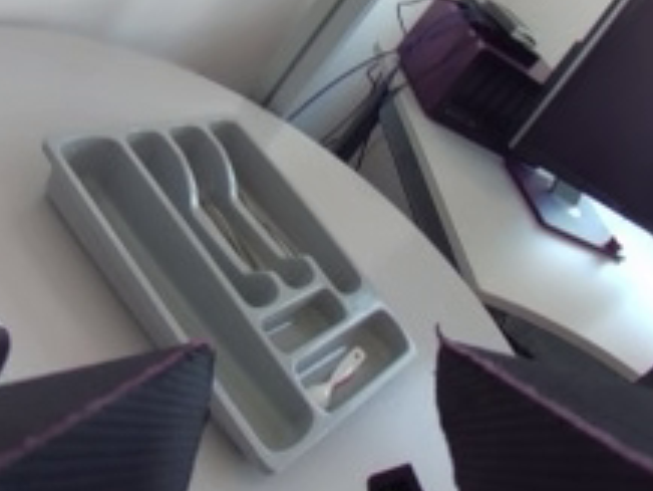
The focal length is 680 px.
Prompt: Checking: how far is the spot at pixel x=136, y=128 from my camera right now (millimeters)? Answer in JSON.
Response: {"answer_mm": 673}

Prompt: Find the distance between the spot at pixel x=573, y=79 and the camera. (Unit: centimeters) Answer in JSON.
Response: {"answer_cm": 115.0}

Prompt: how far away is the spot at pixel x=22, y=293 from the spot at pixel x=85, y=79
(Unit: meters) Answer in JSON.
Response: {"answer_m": 0.352}

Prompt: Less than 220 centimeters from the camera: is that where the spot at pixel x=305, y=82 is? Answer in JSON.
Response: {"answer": true}

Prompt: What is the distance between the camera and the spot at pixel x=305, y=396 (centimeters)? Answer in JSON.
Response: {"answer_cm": 59.4}

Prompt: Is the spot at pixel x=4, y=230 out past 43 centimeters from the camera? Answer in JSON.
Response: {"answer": true}

